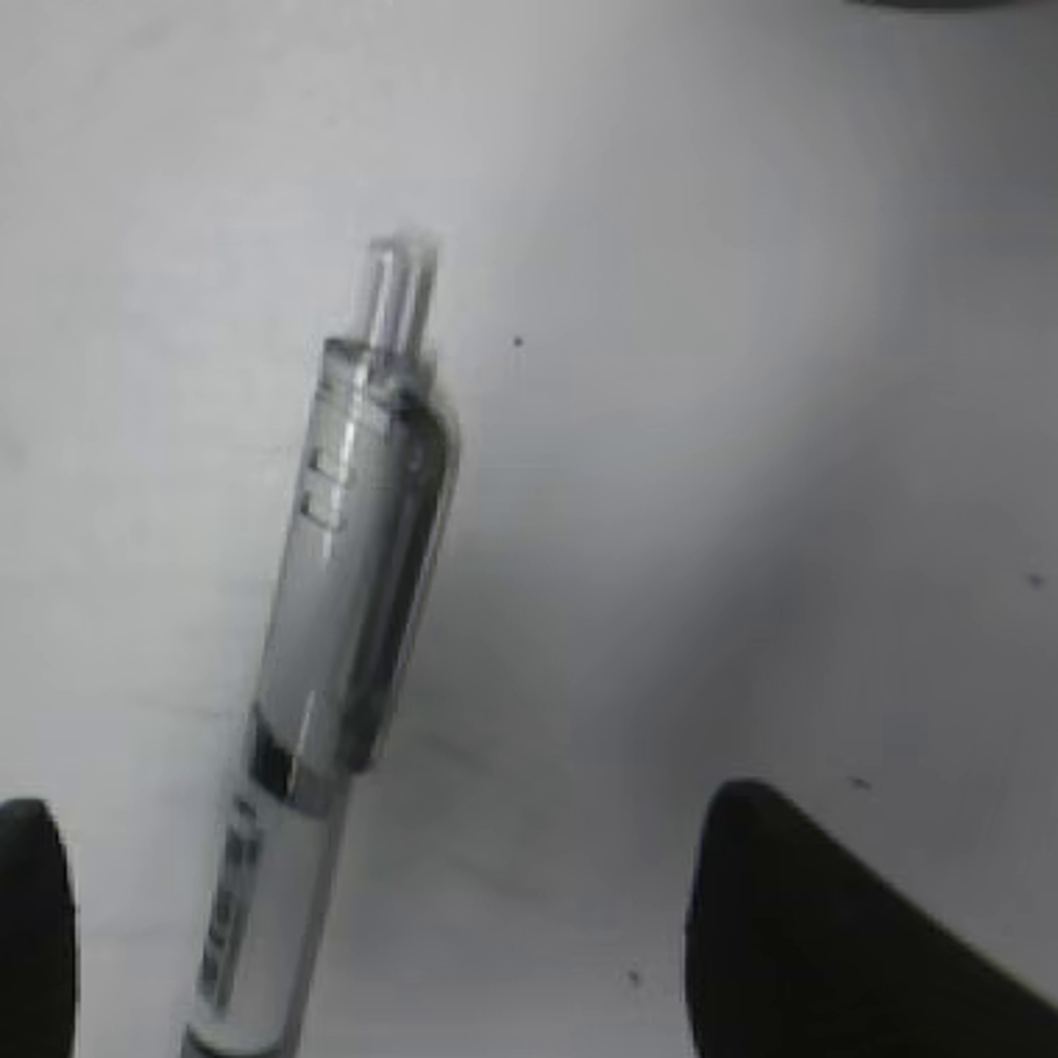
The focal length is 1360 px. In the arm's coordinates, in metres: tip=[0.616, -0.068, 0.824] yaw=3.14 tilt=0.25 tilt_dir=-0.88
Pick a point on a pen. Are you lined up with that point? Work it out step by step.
Pen: at (310, 808)
Going straight down, the gripper lands at: (436, 744)
Offset right in the picture ≈ -0.014 m
Offset up in the picture ≈ -0.006 m
Picture right, in the arm's axes = (cos(yaw), sin(yaw)) = (cos(3.14), sin(3.14)) = (-1.000, 0.002)
Picture up, in the arm's axes = (-sin(yaw), cos(yaw)) = (-0.002, -1.000)
Move = offset right × picture right + offset up × picture up = -0.014 × (-1.000, 0.002) + (-0.006) × (-0.002, -1.000) = (0.014, 0.006) m
Target = tip + move = (0.616, -0.068) + (0.014, 0.006) = (0.630, -0.062) m
Length of the move = √(0.014² + 0.006²) = 0.015 m
Lined up (within 0.02 m)? 0.015 < 0.02, so yes
